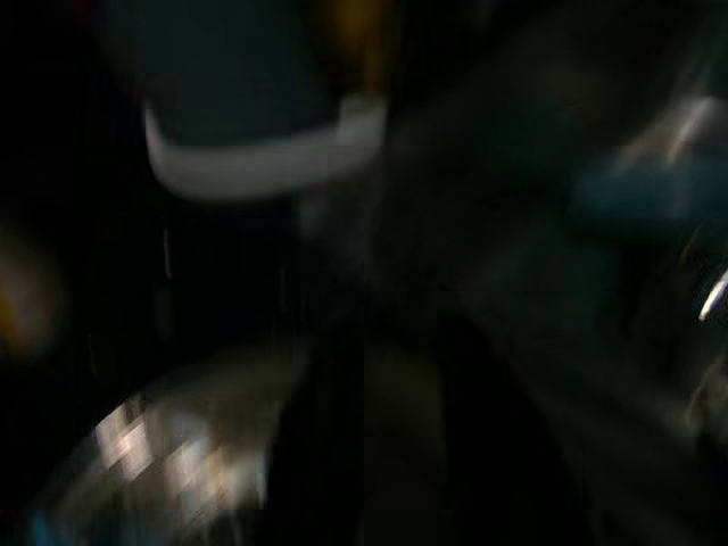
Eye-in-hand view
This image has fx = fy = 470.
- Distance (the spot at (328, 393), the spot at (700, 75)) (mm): 585
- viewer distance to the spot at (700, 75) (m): 0.483
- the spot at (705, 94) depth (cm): 49.6
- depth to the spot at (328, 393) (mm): 81
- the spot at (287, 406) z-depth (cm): 8.0
